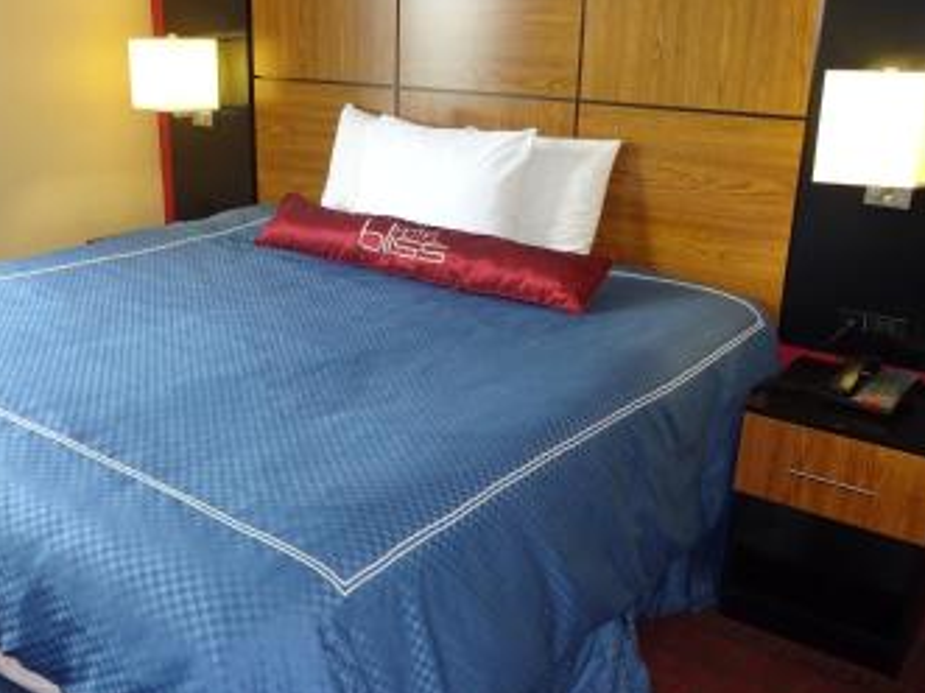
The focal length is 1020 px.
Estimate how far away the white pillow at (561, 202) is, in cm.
273.6
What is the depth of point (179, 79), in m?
3.44
